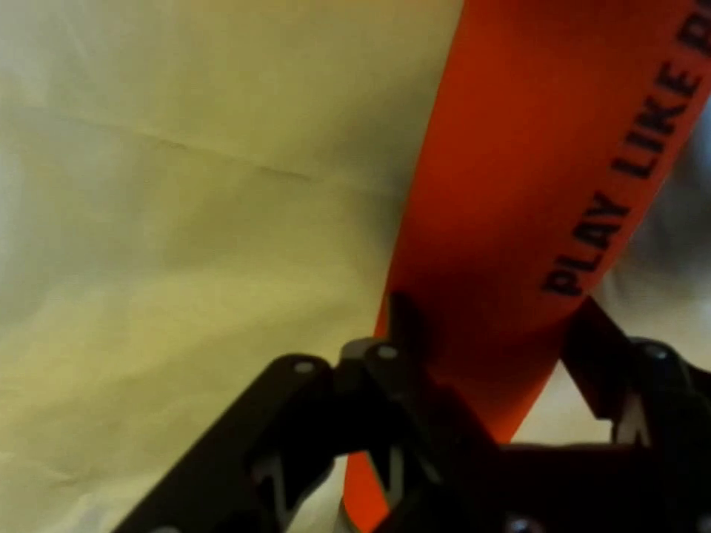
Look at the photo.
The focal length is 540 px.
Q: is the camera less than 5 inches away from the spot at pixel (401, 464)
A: yes
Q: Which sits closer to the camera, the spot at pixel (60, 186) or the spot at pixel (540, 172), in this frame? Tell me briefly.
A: The spot at pixel (540, 172), by the look of it.
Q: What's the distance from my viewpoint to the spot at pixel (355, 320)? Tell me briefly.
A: Somewhere near 8.7 inches.
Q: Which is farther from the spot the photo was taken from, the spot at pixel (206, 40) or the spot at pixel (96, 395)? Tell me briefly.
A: The spot at pixel (96, 395) is farther.
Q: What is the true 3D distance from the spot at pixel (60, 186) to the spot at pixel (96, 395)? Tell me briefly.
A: 3.8 inches
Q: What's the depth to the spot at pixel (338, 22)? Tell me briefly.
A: I'd estimate 7.7 inches.
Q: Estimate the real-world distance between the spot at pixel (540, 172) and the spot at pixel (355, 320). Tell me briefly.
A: Best guess: 4.7 inches.
